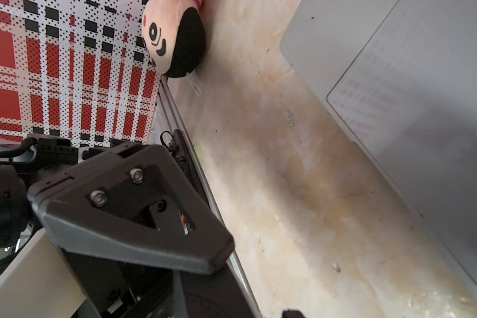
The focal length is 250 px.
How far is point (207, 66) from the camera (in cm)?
40.4
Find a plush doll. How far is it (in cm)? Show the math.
Location: (174, 34)
Endpoints: (142, 21), (201, 21)
Size in the image = 201 − 142 = 59 px
Actual size ≈ 8.9 cm
Distance = focal length × actual size / size in the image = 250 × 8.9 / 59 = 37.7 cm
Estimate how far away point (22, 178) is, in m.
0.18
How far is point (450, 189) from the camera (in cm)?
12.7
